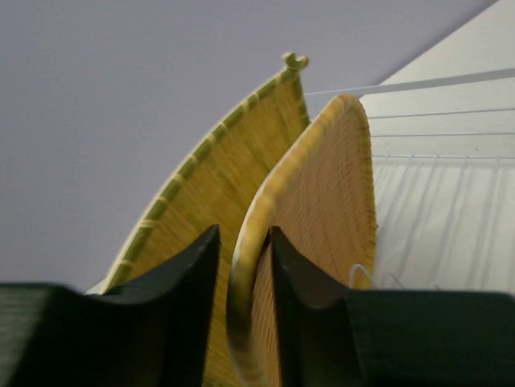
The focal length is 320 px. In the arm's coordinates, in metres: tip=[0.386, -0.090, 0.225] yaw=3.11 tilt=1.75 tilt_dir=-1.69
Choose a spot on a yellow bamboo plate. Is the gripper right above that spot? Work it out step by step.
Yellow bamboo plate: at (213, 172)
Going straight down, the gripper lands: below the image
Error right in the image ~ -0.022 m
Error up in the image ~ 0.058 m
Image right, in the arm's axes = (cos(yaw), sin(yaw)) = (cos(3.11), sin(3.11)) = (-1.000, 0.032)
Image up, in the arm's axes = (-sin(yaw), cos(yaw)) = (-0.032, -1.000)
Move = error right * image right + error up * image up = -0.022 * (-1.000, 0.032) + 0.058 * (-0.032, -1.000) = (0.020, -0.059) m
New position = tip + move = (0.386, -0.090) + (0.020, -0.059) = (0.406, -0.149) m
Distance to move = sqrt(0.020**2 + (-0.059)**2) = 0.062 m
Lined up (within 0.02 m)? 0.062 >= 0.02, so no
